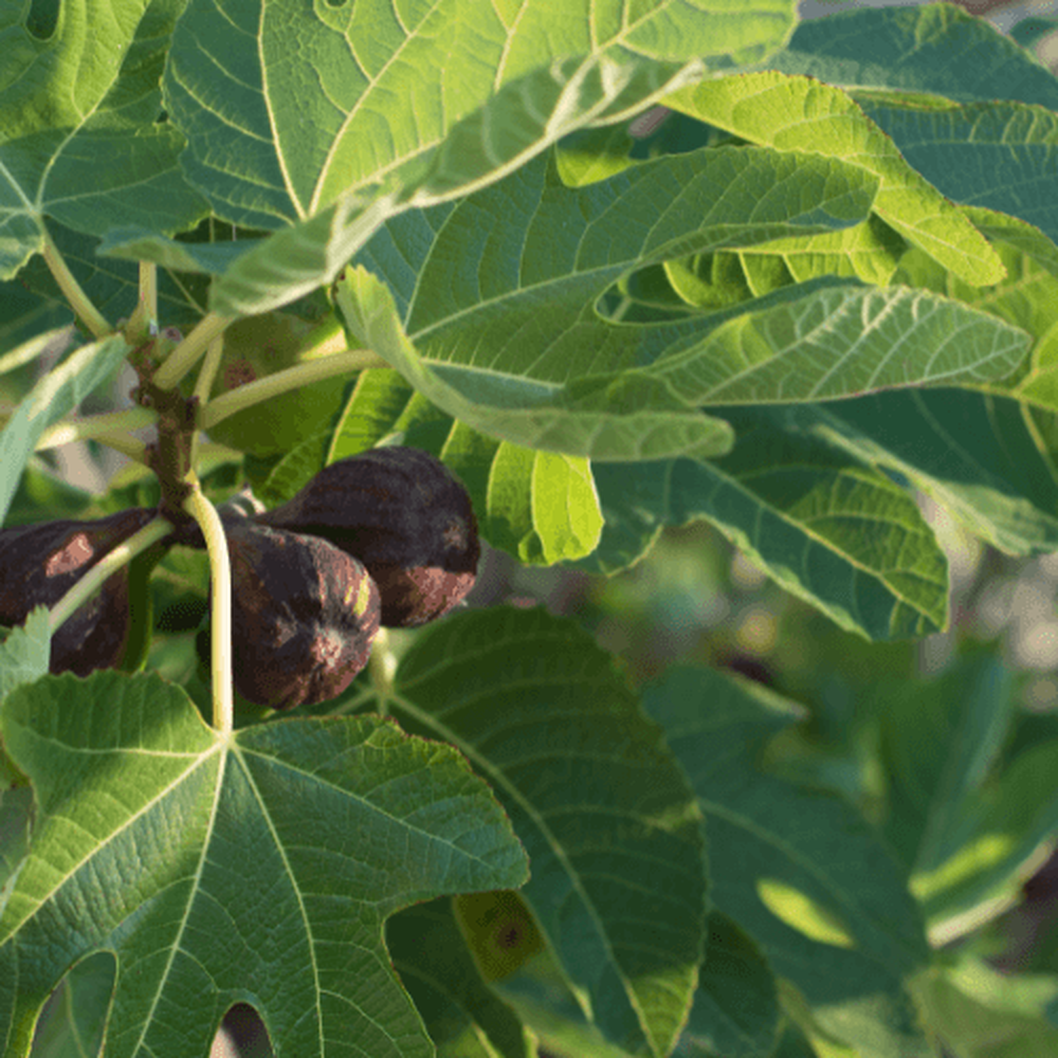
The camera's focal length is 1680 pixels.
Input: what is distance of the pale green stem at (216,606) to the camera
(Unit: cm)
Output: 37.7
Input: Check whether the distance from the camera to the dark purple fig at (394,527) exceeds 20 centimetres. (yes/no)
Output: yes
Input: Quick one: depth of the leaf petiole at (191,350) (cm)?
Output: 38.0
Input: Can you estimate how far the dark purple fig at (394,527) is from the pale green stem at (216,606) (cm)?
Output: 4.6
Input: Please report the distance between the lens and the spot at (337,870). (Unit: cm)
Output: 37.5
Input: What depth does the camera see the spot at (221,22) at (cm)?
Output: 36.2
